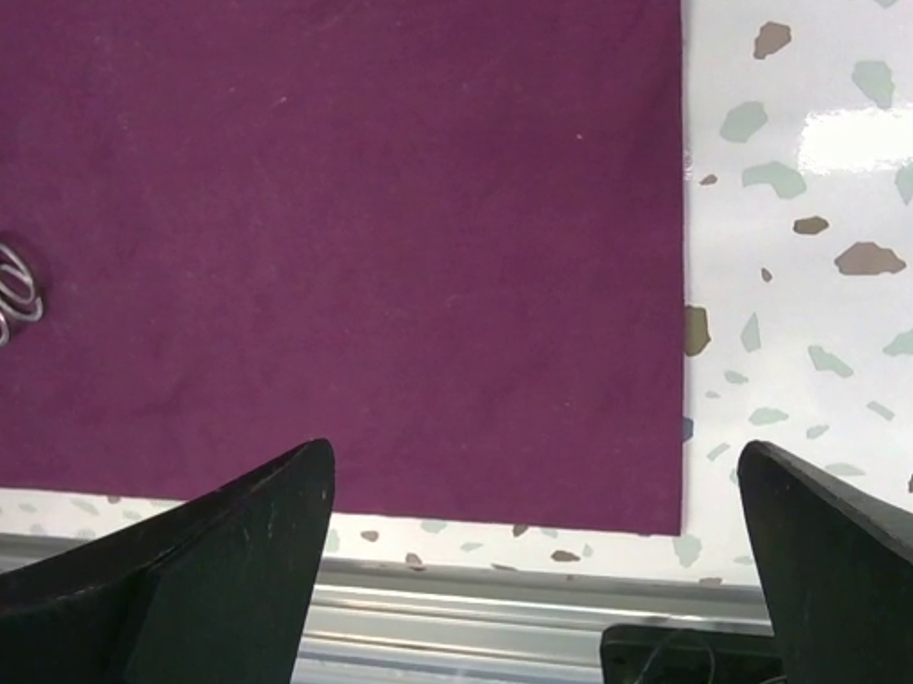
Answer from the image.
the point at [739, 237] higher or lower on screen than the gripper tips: higher
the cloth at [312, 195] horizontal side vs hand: left
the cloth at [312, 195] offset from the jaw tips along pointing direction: 0.126 m
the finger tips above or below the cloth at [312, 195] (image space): below
